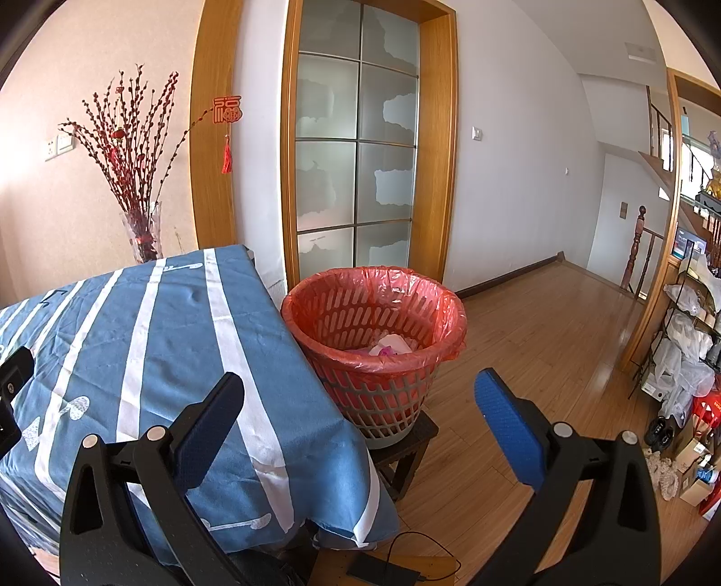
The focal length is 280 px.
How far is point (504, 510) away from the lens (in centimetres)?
64.7

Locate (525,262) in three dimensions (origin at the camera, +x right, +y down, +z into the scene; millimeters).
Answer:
(1695, -316, 2487)

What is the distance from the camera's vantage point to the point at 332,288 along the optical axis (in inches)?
20.77

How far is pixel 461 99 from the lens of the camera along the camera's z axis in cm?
130.8

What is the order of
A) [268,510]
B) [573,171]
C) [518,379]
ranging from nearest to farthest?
[268,510] < [518,379] < [573,171]

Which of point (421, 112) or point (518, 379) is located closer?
point (518, 379)

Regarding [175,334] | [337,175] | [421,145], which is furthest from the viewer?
[421,145]

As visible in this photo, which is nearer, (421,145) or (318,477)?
(318,477)

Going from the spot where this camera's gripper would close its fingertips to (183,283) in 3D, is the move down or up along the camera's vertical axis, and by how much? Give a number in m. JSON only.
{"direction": "up", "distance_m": 0.055}

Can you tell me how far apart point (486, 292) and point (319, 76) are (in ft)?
6.53

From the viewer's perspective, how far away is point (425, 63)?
4.258ft

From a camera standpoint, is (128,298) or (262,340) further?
(128,298)

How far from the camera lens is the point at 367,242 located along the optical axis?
1.75 m

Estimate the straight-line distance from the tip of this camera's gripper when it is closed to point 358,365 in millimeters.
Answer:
184

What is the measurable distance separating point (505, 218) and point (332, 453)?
7.438 feet

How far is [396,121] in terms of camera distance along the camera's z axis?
1480 mm

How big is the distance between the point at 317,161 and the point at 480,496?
1.69m

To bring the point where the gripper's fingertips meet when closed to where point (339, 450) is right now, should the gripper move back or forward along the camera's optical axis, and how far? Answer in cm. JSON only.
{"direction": "forward", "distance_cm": 9.5}

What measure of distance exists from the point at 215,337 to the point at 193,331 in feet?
0.13

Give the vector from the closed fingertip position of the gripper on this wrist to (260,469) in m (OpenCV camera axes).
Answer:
(-0.084, 0.110, 0.058)

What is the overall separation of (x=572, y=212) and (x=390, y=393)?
4022 mm

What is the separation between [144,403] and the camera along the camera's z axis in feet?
0.66

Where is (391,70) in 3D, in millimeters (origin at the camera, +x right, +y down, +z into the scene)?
(194, -1360, 1293)

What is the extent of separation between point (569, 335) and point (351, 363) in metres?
2.01

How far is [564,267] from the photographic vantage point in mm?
2888

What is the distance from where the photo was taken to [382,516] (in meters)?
0.29

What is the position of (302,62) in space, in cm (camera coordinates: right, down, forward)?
(-29.7, -118.2, 103.9)
